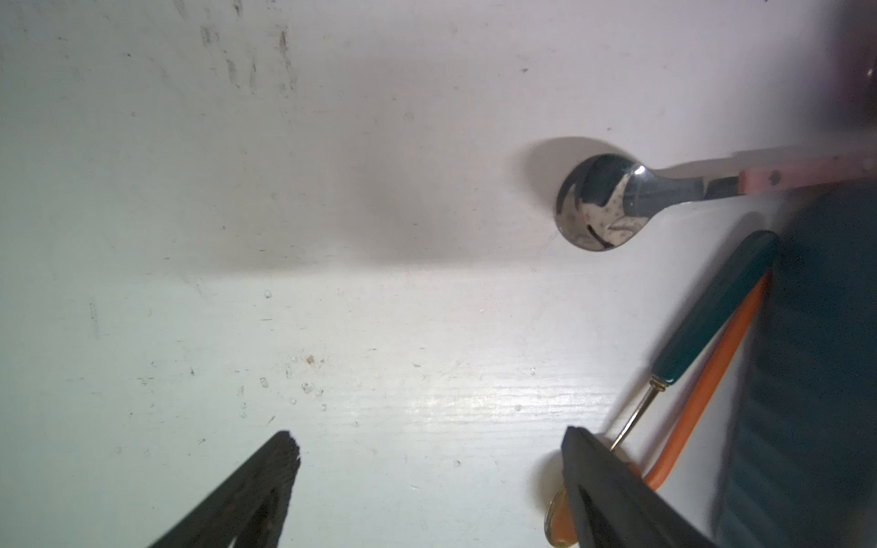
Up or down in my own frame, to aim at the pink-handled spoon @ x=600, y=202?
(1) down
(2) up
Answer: (2) up
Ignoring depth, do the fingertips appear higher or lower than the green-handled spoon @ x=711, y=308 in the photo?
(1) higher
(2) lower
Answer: (2) lower
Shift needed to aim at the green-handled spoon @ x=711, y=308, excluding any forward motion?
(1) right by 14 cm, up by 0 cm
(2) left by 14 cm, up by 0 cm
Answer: (1) right by 14 cm, up by 0 cm
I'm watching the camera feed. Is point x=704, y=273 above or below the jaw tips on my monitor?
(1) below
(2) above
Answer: (2) above
